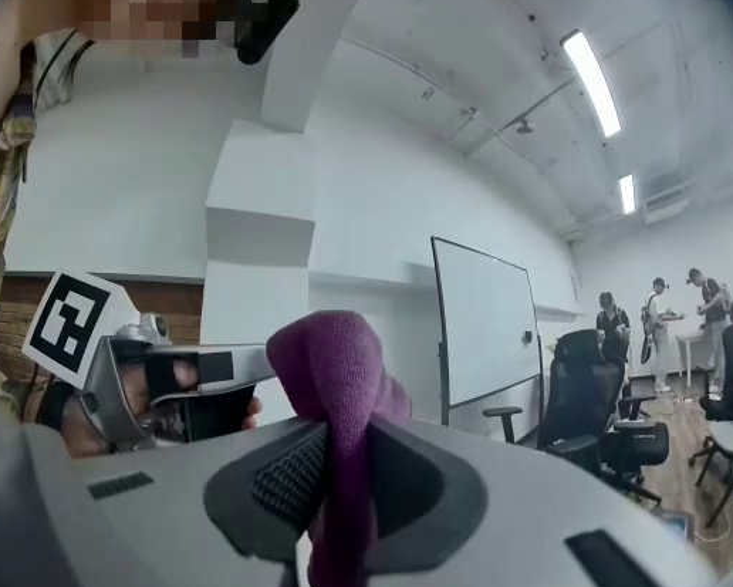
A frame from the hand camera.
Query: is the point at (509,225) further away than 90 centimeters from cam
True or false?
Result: True.
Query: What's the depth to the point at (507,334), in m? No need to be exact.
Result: 1.33 meters.
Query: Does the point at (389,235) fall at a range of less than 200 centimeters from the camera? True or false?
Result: True.
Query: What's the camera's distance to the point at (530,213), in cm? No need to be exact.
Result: 270 centimeters.
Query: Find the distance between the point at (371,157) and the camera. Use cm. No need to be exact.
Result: 135 centimeters.
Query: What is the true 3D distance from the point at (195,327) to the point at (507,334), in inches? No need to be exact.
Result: 70 inches.
